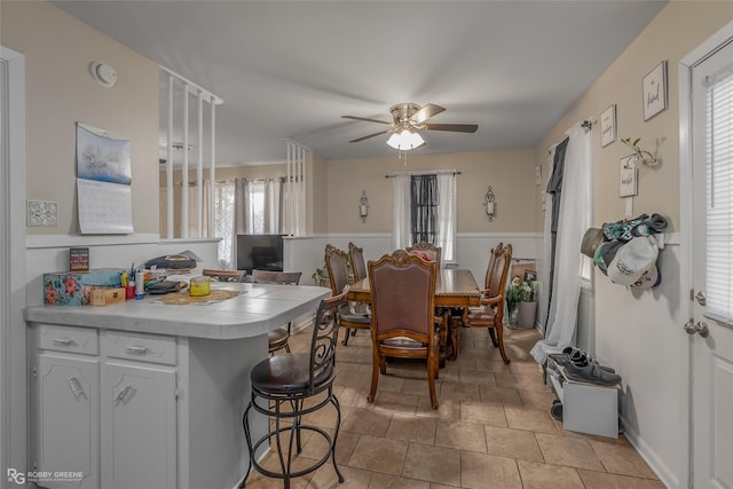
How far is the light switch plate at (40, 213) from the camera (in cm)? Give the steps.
Opposite edges: (26, 213), (57, 213)
True size ≈ 16.2 cm
Size in pixels = 57 - 26 = 31 px
Focal length ≈ 330 px
Distance = focal length · true size / size in pixels = 330 · 16.2 / 31 = 172.5 cm
